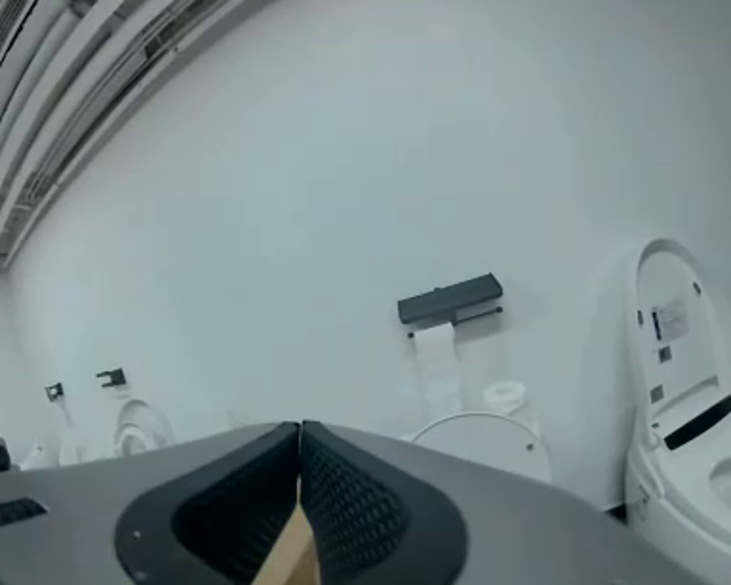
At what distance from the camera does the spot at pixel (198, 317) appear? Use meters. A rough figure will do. Around 1.10 meters.
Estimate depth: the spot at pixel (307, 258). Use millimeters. Around 968 millimeters.
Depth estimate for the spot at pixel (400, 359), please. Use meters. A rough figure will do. Around 0.93 meters.
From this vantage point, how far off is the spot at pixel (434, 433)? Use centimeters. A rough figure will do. Around 63 centimeters.
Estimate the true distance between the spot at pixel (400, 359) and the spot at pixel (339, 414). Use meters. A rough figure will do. Around 0.30 meters.
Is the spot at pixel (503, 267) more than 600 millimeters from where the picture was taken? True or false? True.
